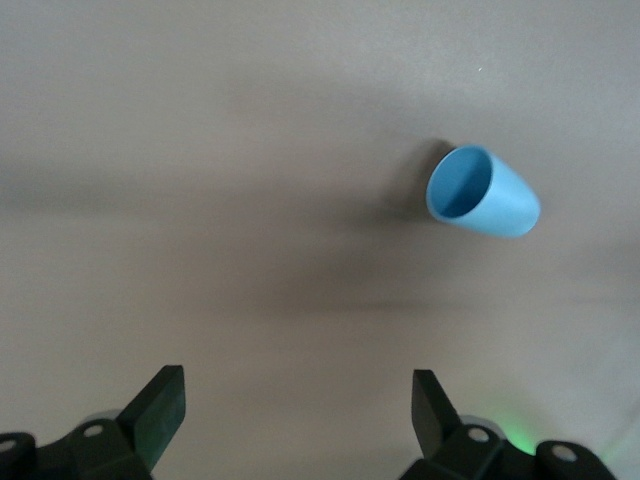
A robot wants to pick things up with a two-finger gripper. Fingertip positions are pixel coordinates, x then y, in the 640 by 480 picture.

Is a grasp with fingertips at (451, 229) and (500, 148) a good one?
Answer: Yes

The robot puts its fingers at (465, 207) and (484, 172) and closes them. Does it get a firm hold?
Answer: No

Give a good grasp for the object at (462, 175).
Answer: [[466, 234], [507, 154]]

